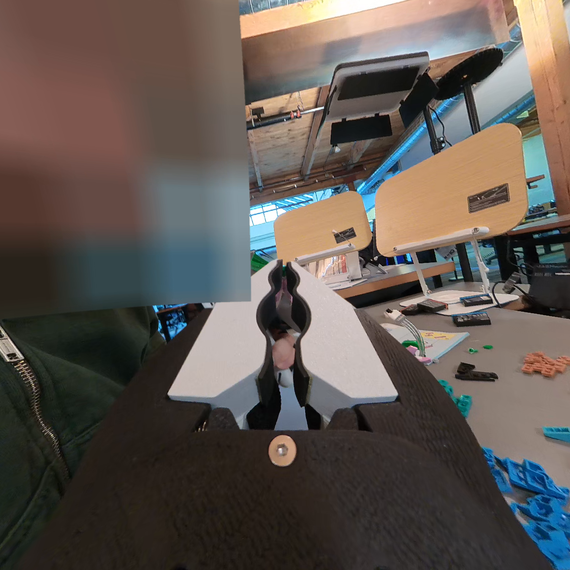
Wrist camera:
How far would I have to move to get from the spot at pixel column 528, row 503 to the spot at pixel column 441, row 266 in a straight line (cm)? The distance of the spot at pixel column 528, row 503 from the spot at pixel column 441, row 266 is about 77.8 centimetres.
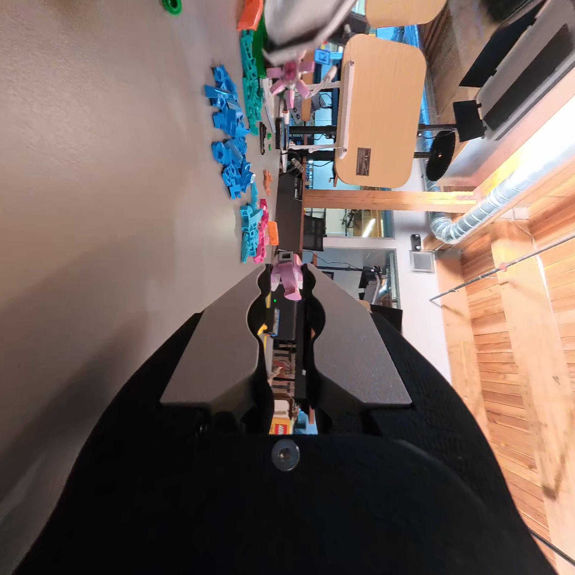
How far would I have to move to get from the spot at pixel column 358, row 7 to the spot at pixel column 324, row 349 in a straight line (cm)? The distance of the spot at pixel column 358, row 7 from the spot at pixel column 324, row 349 is about 168.4 centimetres.
